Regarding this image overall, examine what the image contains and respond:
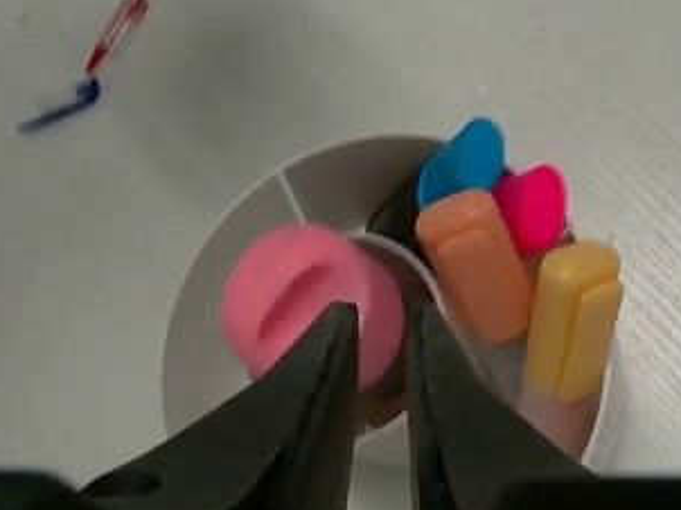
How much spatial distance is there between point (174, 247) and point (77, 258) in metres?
0.054

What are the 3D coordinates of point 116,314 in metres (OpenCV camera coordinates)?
(-0.105, 0.028, 0.430)

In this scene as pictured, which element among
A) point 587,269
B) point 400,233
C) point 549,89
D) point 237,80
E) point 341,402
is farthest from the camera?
point 237,80

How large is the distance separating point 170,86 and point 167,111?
1.4 cm

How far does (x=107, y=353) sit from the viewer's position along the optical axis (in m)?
0.426

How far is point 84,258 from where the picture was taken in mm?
447

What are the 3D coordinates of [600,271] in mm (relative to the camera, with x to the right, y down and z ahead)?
(69, 4, 230)

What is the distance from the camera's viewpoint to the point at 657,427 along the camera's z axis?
32.5 centimetres

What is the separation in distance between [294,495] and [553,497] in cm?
5.1

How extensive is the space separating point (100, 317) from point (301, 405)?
351 millimetres

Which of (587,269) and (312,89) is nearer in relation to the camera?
(587,269)

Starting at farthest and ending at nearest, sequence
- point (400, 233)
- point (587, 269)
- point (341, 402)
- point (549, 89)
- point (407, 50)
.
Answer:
point (407, 50) > point (549, 89) > point (400, 233) > point (587, 269) > point (341, 402)

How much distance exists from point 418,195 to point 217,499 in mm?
221

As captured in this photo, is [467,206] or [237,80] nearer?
[467,206]

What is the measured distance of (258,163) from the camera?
1.398 feet

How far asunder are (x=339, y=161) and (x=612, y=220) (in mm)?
123

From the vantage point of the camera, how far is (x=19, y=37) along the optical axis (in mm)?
510

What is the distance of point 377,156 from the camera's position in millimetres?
303

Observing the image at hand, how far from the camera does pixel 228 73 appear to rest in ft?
1.471

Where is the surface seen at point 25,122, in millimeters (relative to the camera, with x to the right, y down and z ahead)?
(-168, -71, 487)

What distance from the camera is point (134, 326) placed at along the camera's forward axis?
0.425 metres

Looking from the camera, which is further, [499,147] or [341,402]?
[499,147]

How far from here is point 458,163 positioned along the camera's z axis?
10.20 inches
